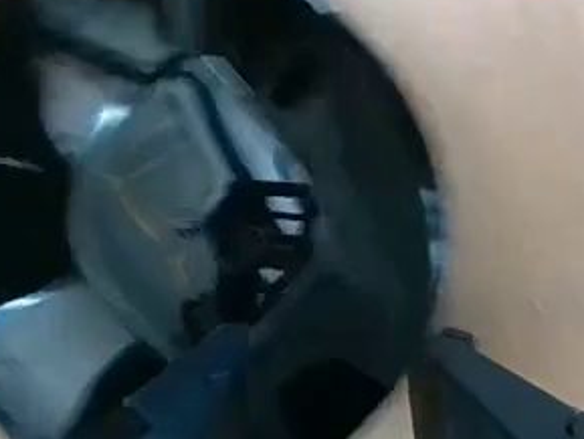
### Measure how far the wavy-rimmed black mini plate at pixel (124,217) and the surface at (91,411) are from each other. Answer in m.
0.033 metres

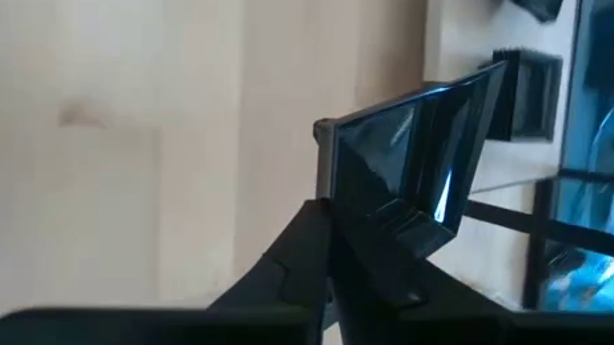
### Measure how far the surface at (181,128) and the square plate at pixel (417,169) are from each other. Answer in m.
0.151 metres

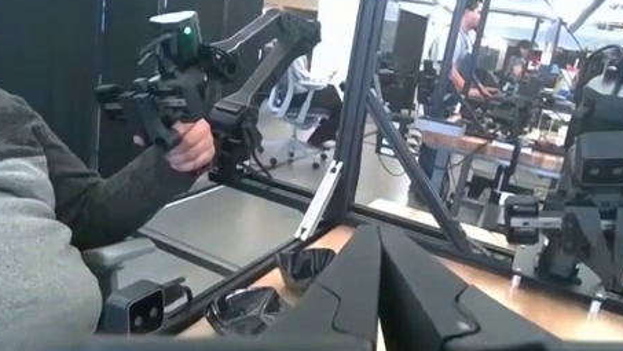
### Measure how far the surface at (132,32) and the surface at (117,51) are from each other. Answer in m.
0.148 metres

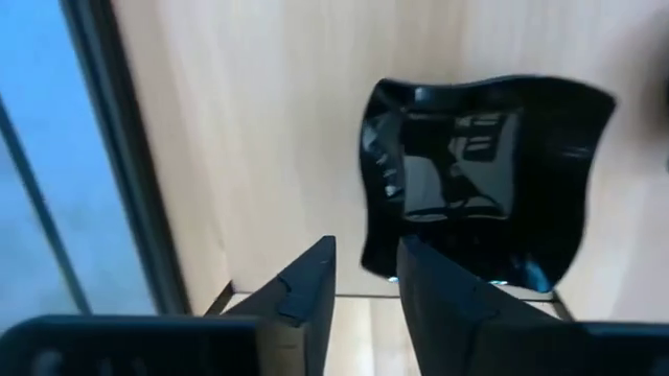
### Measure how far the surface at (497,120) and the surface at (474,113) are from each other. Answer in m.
0.008 metres

